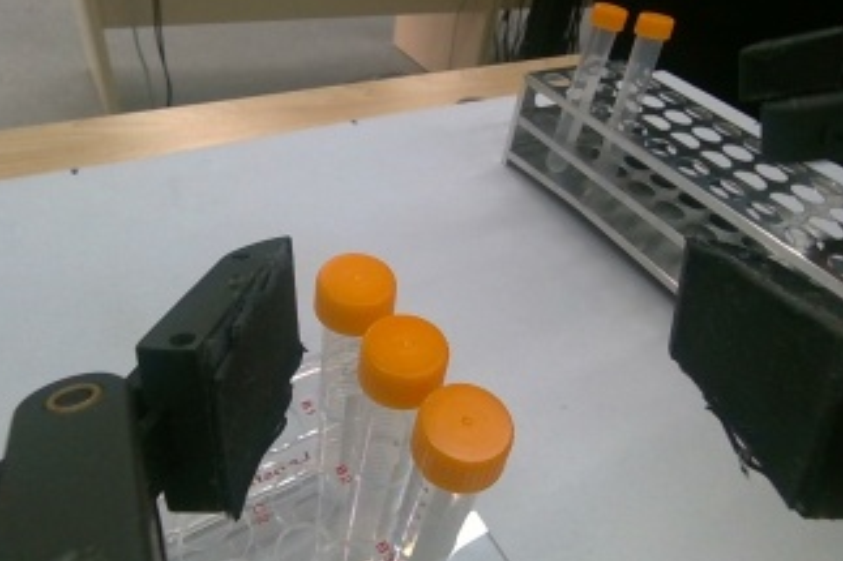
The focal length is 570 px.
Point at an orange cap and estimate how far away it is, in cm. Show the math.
Position in the image: (460, 442)
Edges: (444, 489), (478, 387)
Size in the image = sqrt((478 - 444)^2 + (489 - 387)^2) = 108 px
Real size: about 2.2 cm
Depth = focal length * real size / size in the image = 570 * 2.2 / 108 = 11.6 cm
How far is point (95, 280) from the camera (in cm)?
29.0
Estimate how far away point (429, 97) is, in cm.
55.0
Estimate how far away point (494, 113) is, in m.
0.498
